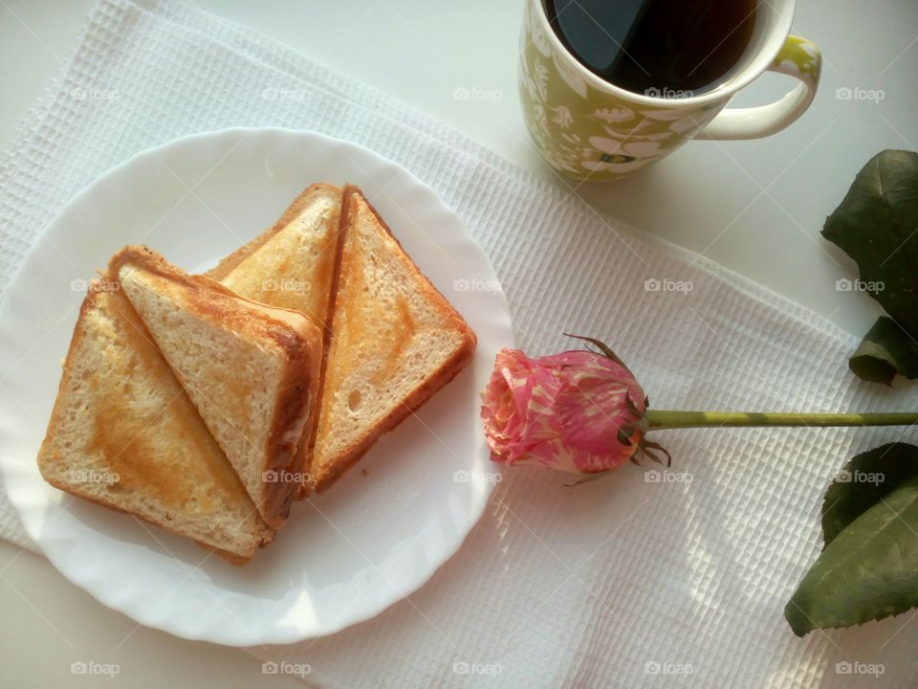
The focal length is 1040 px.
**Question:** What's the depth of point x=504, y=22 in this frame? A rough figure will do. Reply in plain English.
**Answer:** 509 mm or so.

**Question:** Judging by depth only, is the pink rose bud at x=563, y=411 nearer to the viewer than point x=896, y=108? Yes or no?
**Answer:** Yes.

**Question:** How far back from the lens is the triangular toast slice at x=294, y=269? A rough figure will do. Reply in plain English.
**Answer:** Somewhere near 462 mm.

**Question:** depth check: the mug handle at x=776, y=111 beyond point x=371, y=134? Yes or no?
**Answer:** No.

